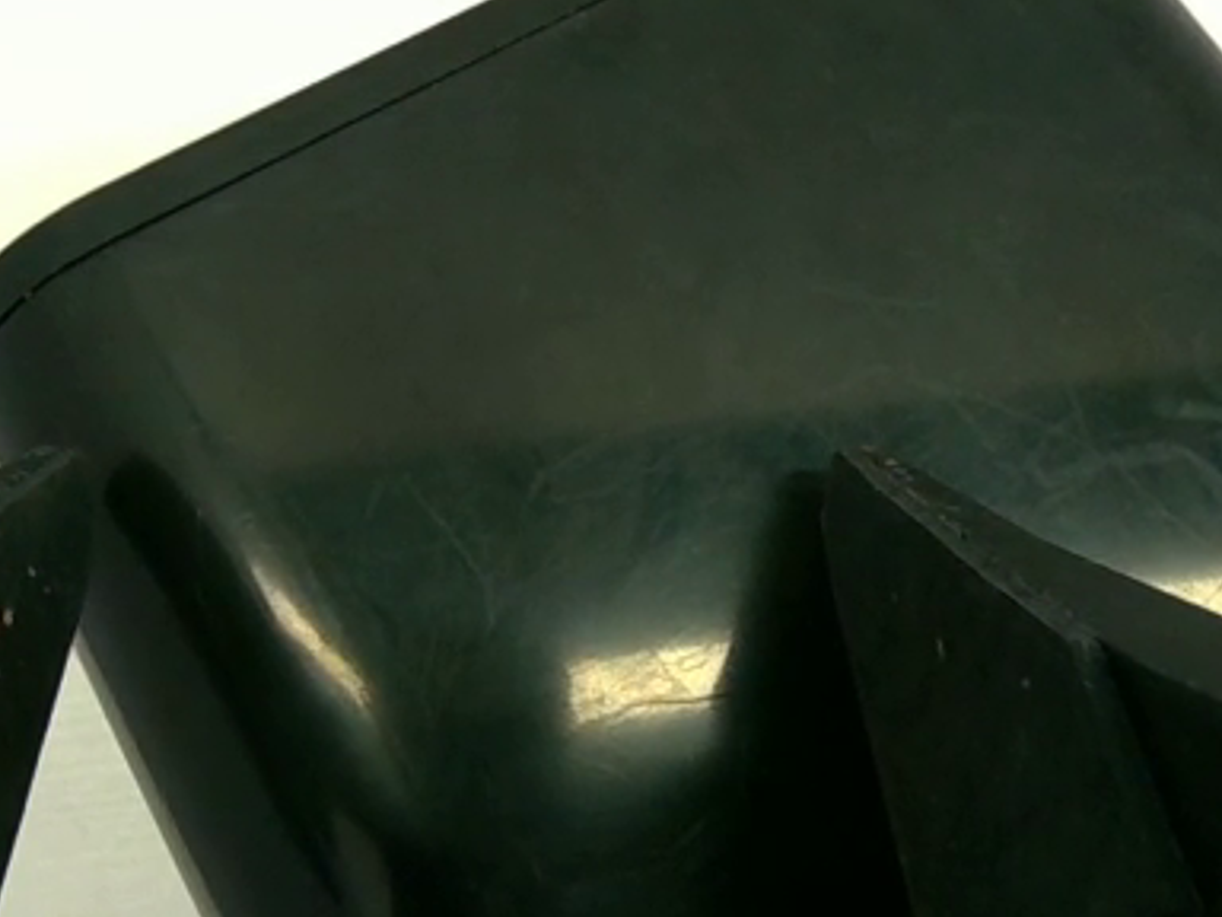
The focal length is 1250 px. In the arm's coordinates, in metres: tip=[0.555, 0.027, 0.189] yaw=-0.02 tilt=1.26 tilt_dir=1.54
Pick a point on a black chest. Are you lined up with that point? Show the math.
Black chest: pixel (752, 390)
Spot straight below the gripper: (456, 480)
Offset right in the image ≈ 0.037 m
Offset up in the image ≈ 0.012 m
Image right, in the arm's axes = (cos(yaw), sin(yaw)) = (cos(-0.02), sin(-0.02)) = (1.000, -0.020)
Image up, in the arm's axes = (-sin(yaw), cos(yaw)) = (0.020, 1.000)
Move = offset right · image right + offset up · image up = 0.037 · (1.000, -0.020) + 0.012 · (0.020, 1.000) = (0.037, 0.011) m
Target = tip + move = (0.555, 0.027) + (0.037, 0.011) = (0.592, 0.038) m
Length of the move = √(0.037² + 0.011²) = 0.039 m
Lined up (within 0.02 m)? 0.039 ≥ 0.02, so no
